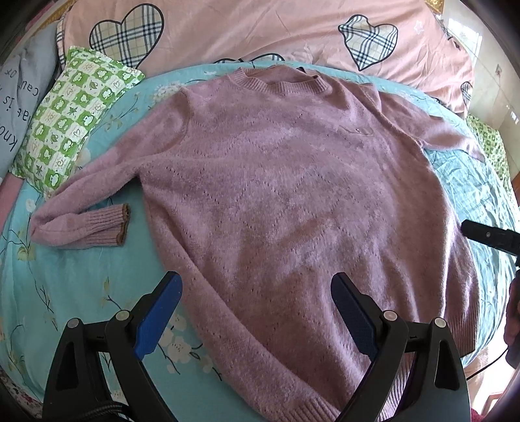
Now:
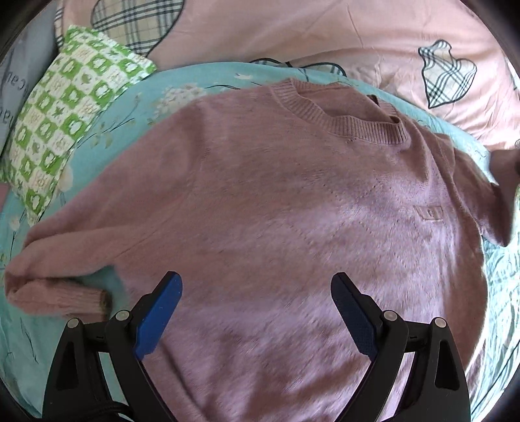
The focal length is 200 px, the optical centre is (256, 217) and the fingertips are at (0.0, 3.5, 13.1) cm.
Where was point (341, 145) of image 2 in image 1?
[277, 98]
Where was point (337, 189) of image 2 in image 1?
[276, 119]
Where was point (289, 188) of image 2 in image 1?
[245, 123]
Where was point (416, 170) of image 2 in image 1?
[339, 105]
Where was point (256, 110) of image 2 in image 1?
[220, 89]
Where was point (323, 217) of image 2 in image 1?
[269, 134]
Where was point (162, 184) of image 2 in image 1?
[167, 137]
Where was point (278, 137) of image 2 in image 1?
[236, 100]
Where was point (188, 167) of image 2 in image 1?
[182, 124]
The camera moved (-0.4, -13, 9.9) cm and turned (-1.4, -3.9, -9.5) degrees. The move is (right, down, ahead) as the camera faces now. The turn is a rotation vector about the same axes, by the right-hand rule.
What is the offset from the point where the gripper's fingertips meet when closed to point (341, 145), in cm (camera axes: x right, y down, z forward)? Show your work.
In image 1: (277, 98)
Lens distortion: too large to triangulate
Estimated depth ≈ 21.2 cm
Right of the camera ≈ 10.1 cm
Down from the camera ≈ -8.6 cm
Offset = (right, down, depth) - fingertips = (10.1, -8.6, 21.2) - (0.0, 3.5, 13.1) = (10.1, -12.1, 8.1) cm
Between the fingers? no
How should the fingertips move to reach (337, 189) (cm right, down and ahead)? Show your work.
In image 1: (276, 119)
Lens distortion: too large to triangulate
Estimated depth ≈ 19.2 cm
Right of the camera ≈ 8.3 cm
Down from the camera ≈ -2.9 cm
Offset = (right, down, depth) - fingertips = (8.3, -2.9, 19.2) - (0.0, 3.5, 13.1) = (8.3, -6.4, 6.1) cm
Between the fingers? no
